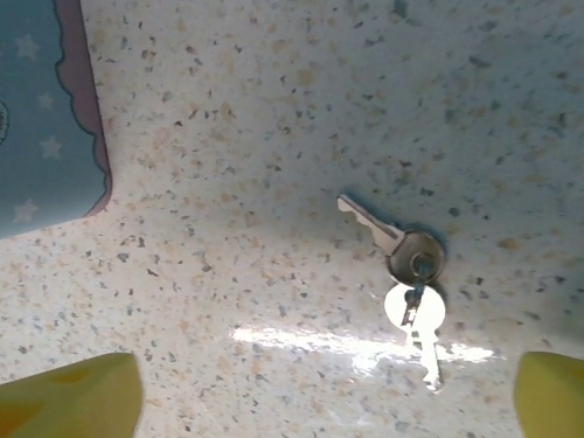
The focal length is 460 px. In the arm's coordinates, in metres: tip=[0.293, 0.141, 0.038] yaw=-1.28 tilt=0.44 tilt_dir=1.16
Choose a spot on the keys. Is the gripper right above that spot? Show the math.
Keys: pixel (410, 271)
Where the gripper would land: (364, 318)
Gap right in the picture ≈ 0.013 m
Gap up in the picture ≈ 0.014 m
Picture right, in the arm's axes = (cos(yaw), sin(yaw)) = (cos(-1.28), sin(-1.28)) = (0.287, -0.958)
Picture up, in the arm's axes = (-sin(yaw), cos(yaw)) = (0.958, 0.287)
Move = gap right · picture right + gap up · picture up = 0.013 · (0.287, -0.958) + 0.014 · (0.958, 0.287) = (0.017, -0.008) m
New position = tip + move = (0.293, 0.141) + (0.017, -0.008) = (0.310, 0.133) m
Length of the move = √(0.017² + (-0.008)²) = 0.019 m
Lined up (within 0.02 m)? 0.019 < 0.02, so yes
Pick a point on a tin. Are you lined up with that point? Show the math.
Tin: pixel (2, 74)
Where the gripper would land: (364, 318)
Gap right in the picture ≈ -0.081 m
Gap up in the picture ≈ 0.063 m
Picture right, in the arm's axes = (cos(yaw), sin(yaw)) = (cos(-1.28), sin(-1.28)) = (0.287, -0.958)
Picture up, in the arm's axes = (-sin(yaw), cos(yaw)) = (0.958, 0.287)
Move = gap right · picture right + gap up · picture up = -0.081 · (0.287, -0.958) + 0.063 · (0.958, 0.287) = (0.037, 0.096) m
New position = tip + move = (0.293, 0.141) + (0.037, 0.096) = (0.330, 0.237) m
Length of the move = √(0.037² + 0.096²) = 0.103 m
Lined up (within 0.02 m)? 0.103 ≥ 0.02, so no
